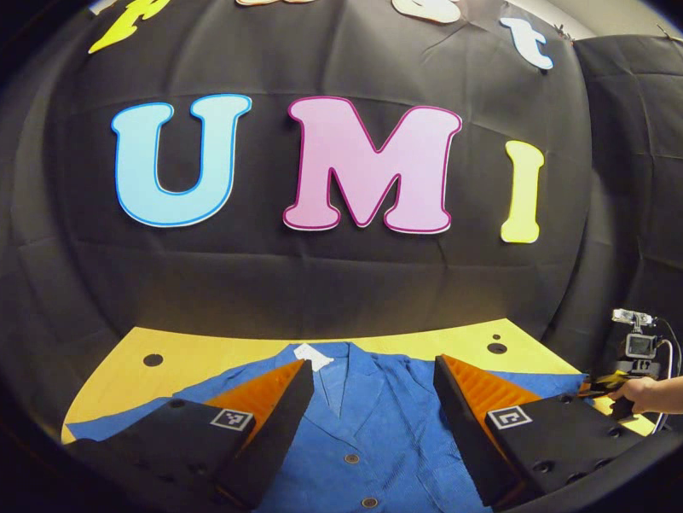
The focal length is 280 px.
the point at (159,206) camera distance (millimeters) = 455
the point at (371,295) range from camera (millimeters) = 628
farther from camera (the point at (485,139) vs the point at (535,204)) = point at (535,204)
